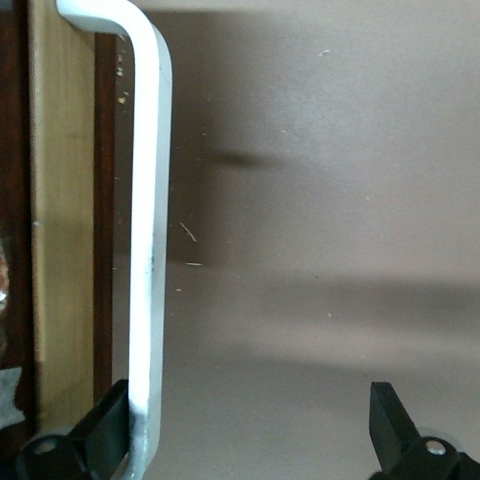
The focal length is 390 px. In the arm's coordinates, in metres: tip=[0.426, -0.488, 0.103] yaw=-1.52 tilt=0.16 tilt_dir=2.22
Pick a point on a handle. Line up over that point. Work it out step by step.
Handle: pixel (150, 251)
Where the gripper would land: (288, 304)
Gap right in the image ≈ -0.029 m
Gap up in the image ≈ 0.066 m
Image right, in the arm's axes = (cos(yaw), sin(yaw)) = (cos(-1.52), sin(-1.52)) = (0.051, -0.999)
Image up, in the arm's axes = (-sin(yaw), cos(yaw)) = (0.999, 0.051)
Move = gap right · image right + gap up · image up = -0.029 · (0.051, -0.999) + 0.066 · (0.999, 0.051) = (0.064, 0.032) m
New position = tip + move = (0.426, -0.488) + (0.064, 0.032) = (0.490, -0.456) m
Length of the move = √(0.064² + 0.032²) = 0.072 m
Lined up to begin with (within 0.02 m)? 0.072 ≥ 0.02, so no
